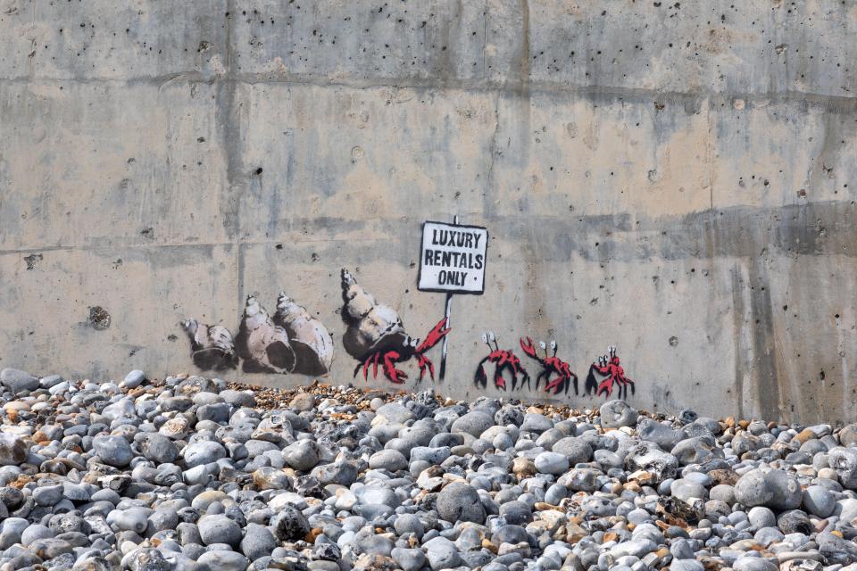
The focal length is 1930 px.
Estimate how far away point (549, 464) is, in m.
10.070
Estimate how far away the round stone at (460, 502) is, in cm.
900.0
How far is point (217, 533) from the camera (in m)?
8.273
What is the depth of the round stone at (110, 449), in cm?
992.2
